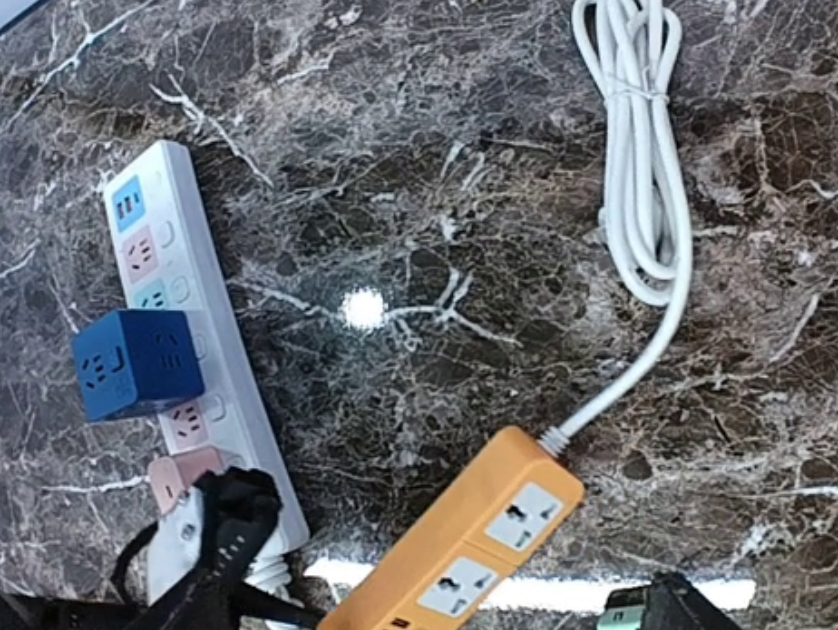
(1) If a reach ended at the orange strip located at (452,578) instead of the blue cube adapter located at (138,364), which way must the arm go to fix it, left or right?
Solution: left
(2) If someone behind the camera can't find the orange strip located at (452,578), should I say check to the right or left of the blue cube adapter located at (138,364)?
Solution: right
